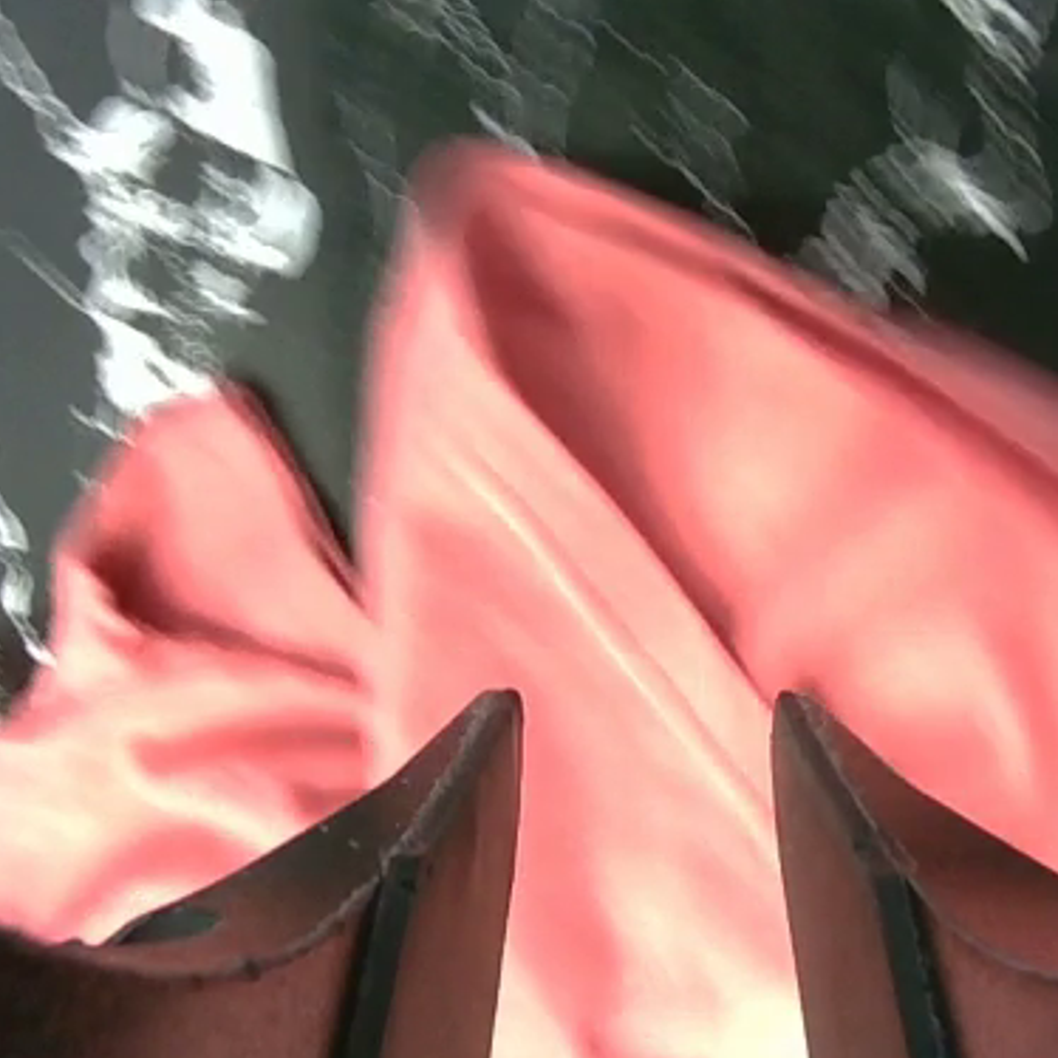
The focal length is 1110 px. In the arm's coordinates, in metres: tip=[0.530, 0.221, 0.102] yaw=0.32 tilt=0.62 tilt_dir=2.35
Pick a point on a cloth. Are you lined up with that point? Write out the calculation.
Cloth: at (674, 490)
Going straight down, the gripper lands at: (767, 550)
Gap right in the picture ≈ -0.019 m
Gap up in the picture ≈ 0.010 m
Picture right, in the arm's axes = (cos(yaw), sin(yaw)) = (cos(0.32), sin(0.32)) = (0.949, 0.315)
Picture up, in the arm's axes = (-sin(yaw), cos(yaw)) = (-0.315, 0.949)
Move = gap right × picture right + gap up × picture up = -0.019 × (0.949, 0.315) + 0.010 × (-0.315, 0.949) = (-0.021, 0.004) m
Target = tip + move = (0.530, 0.221) + (-0.021, 0.004) = (0.509, 0.225) m
Length of the move = √((-0.021)² + 0.004²) = 0.021 m
Lined up (within 0.02 m)? 0.021 ≥ 0.02, so no
